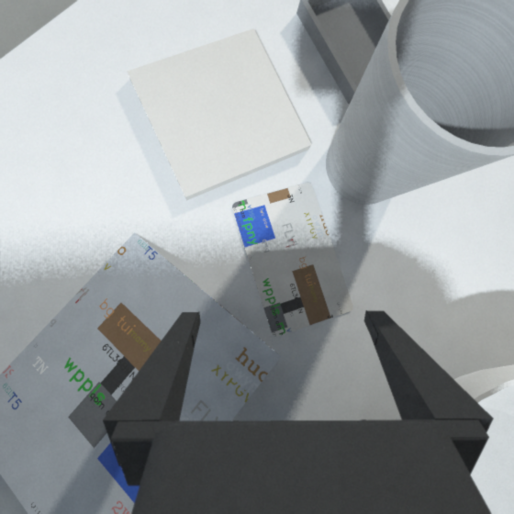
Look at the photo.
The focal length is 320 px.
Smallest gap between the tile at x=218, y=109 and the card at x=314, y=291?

1.3cm

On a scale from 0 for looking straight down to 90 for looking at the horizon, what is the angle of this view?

10°

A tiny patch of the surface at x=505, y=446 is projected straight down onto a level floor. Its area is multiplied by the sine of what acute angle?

90°

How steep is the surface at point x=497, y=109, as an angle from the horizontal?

84°

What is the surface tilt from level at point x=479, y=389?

90°

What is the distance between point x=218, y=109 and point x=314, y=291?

12.7cm

